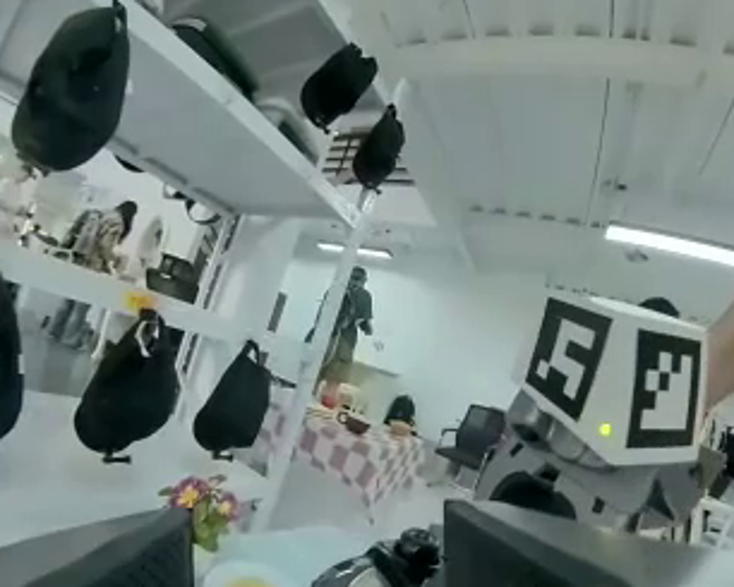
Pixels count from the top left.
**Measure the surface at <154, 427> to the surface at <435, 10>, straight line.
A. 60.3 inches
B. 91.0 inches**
B

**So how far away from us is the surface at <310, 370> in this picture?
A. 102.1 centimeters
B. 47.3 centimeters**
A

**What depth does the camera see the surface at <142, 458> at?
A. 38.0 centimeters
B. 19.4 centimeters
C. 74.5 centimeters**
C

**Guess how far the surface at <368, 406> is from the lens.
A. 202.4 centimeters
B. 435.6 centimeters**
B

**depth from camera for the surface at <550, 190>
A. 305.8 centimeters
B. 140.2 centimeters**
A

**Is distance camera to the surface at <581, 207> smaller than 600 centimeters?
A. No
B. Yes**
B

